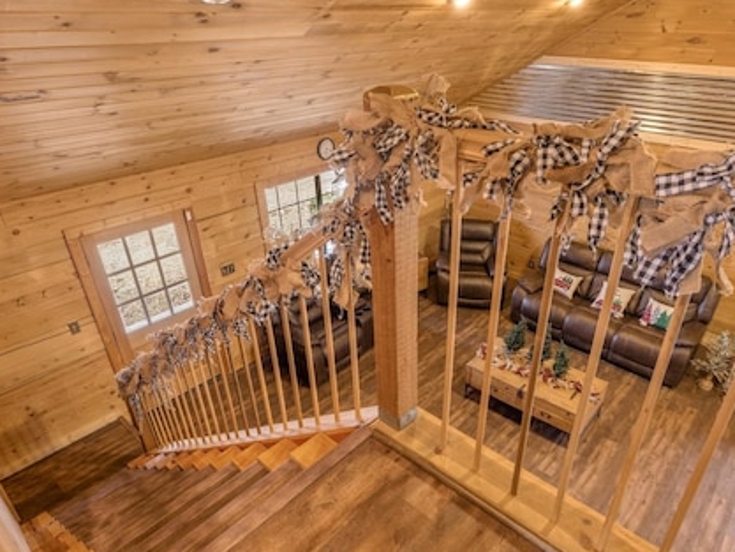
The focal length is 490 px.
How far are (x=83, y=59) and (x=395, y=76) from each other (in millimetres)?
2518

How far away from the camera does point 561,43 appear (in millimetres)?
5297

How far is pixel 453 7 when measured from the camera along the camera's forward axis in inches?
128

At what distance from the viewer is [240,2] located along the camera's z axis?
2.27 metres

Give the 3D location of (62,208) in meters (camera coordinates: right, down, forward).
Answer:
(-2.32, -0.51, 4.00)

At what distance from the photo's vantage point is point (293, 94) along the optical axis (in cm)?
373

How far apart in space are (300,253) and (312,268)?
8.1 inches

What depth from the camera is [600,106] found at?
205 inches

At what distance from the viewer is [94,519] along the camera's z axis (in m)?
3.16

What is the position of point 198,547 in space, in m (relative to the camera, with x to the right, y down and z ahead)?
(-0.52, 0.84, 1.54)

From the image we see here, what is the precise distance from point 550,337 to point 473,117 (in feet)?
15.1

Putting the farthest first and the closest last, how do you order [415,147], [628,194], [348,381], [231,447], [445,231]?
[445,231]
[348,381]
[231,447]
[415,147]
[628,194]

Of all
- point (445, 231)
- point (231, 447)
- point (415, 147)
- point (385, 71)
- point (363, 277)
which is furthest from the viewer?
point (445, 231)

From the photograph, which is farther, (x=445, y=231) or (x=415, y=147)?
(x=445, y=231)

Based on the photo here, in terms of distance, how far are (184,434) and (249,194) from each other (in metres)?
2.34

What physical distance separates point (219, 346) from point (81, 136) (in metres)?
1.56

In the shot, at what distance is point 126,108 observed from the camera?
9.46ft

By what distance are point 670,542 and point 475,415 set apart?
3468mm

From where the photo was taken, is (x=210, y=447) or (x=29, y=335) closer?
(x=210, y=447)

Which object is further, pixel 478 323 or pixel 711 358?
pixel 478 323

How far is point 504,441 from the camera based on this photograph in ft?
13.5

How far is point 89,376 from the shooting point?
452 cm

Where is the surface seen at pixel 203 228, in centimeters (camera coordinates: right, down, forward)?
(-153, -44, 483)
